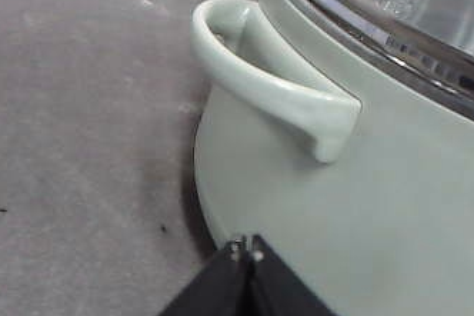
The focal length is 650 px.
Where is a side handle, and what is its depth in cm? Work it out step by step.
Pixel: (271, 75)
Edge pixels: (197, 6), (343, 147)
Size in the image = sqrt((343 - 197)^2 + (147 - 6)^2) = 203 px
Actual size: about 7.5 cm
Depth = focal length * actual size / size in the image = 650 * 7.5 / 203 = 24.0 cm
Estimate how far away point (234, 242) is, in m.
0.126
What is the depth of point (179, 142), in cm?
37.2
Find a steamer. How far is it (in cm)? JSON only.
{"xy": [450, 212], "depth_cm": 20.1}
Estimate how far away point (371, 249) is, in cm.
22.0
